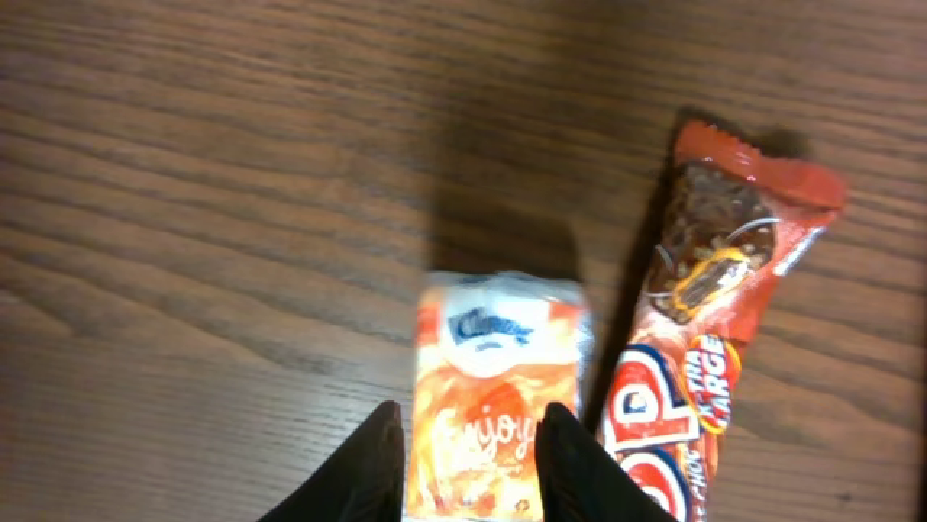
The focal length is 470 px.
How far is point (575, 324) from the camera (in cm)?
14.2
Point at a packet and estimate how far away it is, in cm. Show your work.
Pixel: (503, 341)
Endpoints: (415, 392), (579, 402)
Size in the image = √((579 - 415)² + (402 - 392)²) = 164 px
Actual size ≈ 5.0 cm
Depth = focal length × actual size / size in the image = 470 × 5.0 / 164 = 14.3 cm
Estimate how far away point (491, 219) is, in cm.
16.6
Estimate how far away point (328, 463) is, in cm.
6.8
